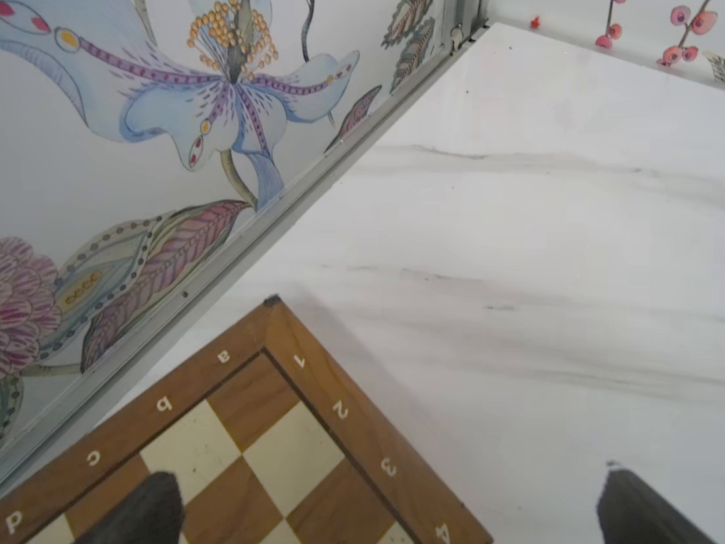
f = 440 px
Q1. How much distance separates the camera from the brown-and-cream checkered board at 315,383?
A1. 170 mm.

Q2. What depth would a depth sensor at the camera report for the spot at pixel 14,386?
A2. Around 242 mm.

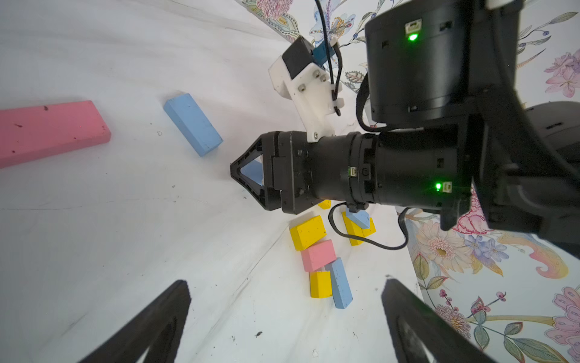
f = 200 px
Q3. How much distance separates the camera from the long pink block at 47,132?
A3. 137 mm.

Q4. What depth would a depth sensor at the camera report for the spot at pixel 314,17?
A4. Around 491 mm.

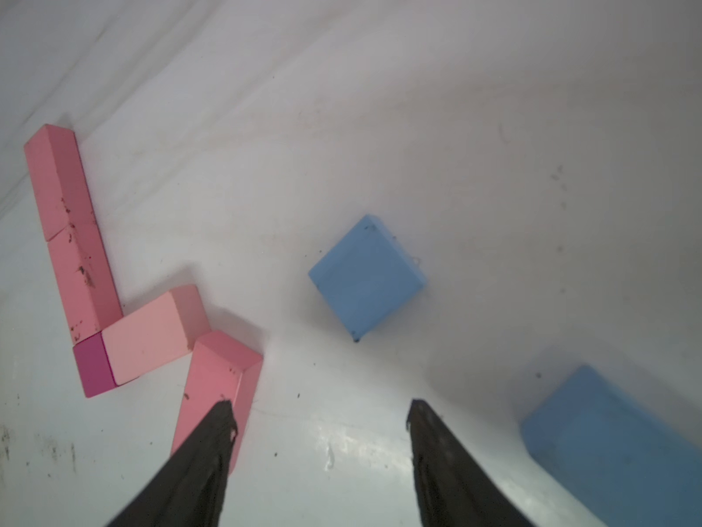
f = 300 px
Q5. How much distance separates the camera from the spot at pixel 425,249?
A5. 109 mm.

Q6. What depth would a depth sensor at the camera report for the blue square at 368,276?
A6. Around 103 mm.

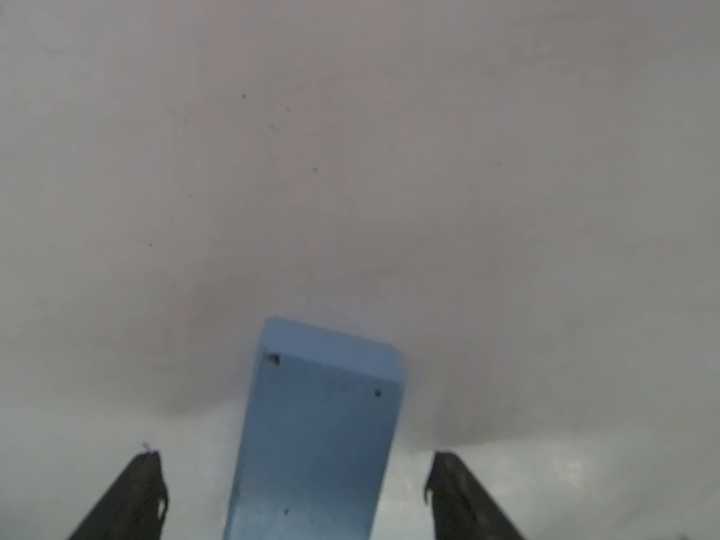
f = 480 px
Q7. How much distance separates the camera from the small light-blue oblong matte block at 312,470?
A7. 96 mm.

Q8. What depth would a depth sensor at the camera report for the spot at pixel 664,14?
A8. Around 94 mm.

